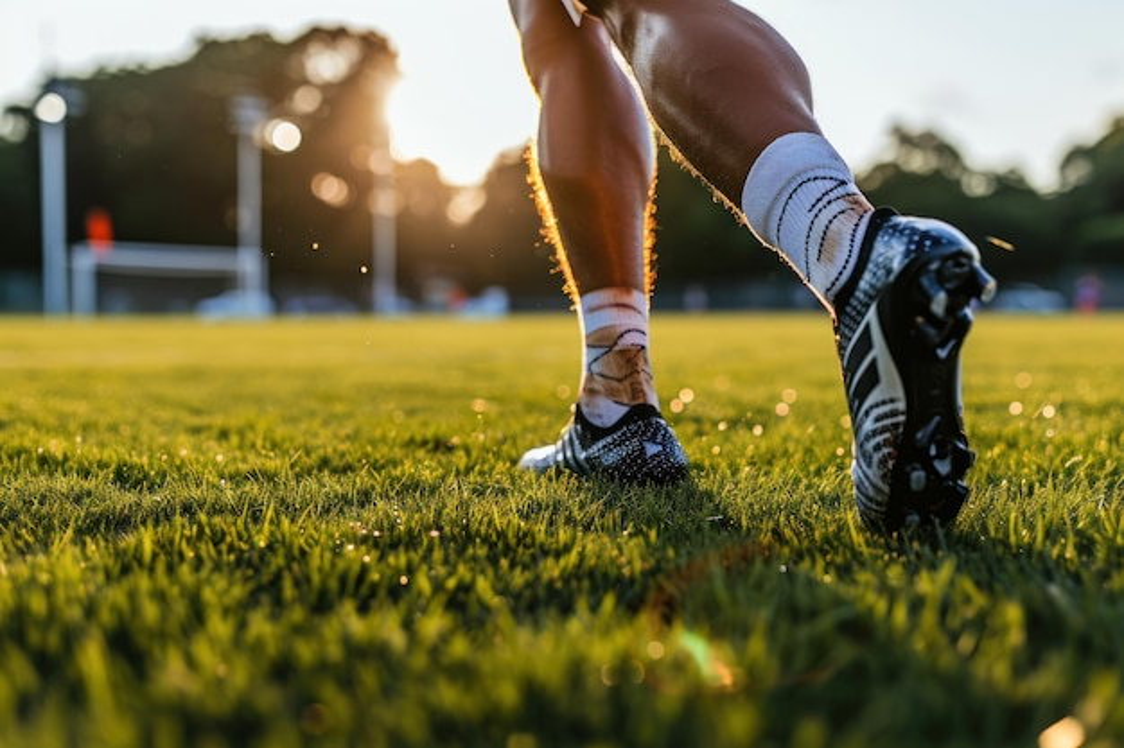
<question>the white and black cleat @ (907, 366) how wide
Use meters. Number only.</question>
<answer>0.09</answer>
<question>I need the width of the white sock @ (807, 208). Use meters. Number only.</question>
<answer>0.10</answer>
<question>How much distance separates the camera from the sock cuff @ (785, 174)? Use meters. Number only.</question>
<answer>1.40</answer>
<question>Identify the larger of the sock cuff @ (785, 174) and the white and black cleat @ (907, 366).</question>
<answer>white and black cleat</answer>
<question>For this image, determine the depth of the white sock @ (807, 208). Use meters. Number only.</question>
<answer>1.39</answer>
